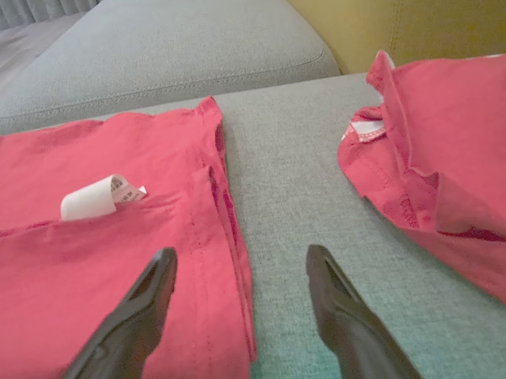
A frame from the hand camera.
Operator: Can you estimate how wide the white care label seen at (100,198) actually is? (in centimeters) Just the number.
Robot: 1.6
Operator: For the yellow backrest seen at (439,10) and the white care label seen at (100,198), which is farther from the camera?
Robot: yellow backrest
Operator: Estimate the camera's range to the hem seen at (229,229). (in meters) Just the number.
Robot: 0.149
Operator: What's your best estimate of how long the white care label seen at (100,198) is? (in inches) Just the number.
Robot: 1.4
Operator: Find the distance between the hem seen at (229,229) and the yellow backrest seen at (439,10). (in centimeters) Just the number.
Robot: 41.3
